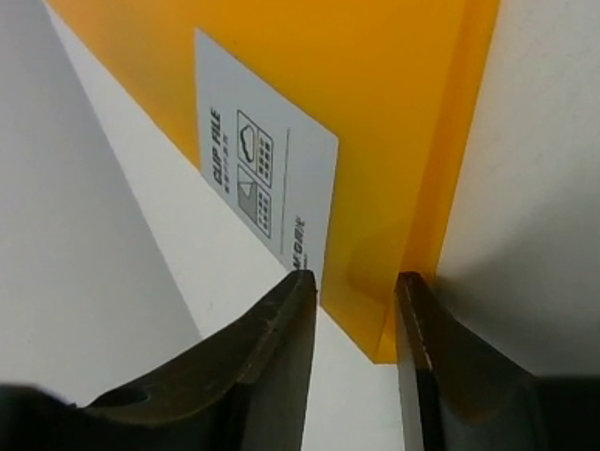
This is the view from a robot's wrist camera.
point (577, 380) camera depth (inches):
1.2
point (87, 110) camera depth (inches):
20.7
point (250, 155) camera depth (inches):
7.0
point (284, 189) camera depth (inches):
6.5
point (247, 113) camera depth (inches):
6.7
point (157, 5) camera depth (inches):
8.1
